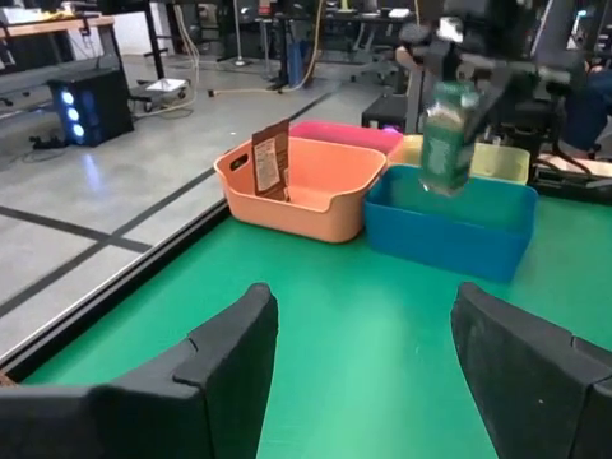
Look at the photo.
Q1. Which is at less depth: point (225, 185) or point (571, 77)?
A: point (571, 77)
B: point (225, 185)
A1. A

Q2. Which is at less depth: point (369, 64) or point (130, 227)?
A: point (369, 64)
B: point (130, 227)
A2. B

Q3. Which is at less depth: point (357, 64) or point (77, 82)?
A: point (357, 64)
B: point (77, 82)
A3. B

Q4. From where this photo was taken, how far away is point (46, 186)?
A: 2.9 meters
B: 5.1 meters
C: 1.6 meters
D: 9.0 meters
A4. A

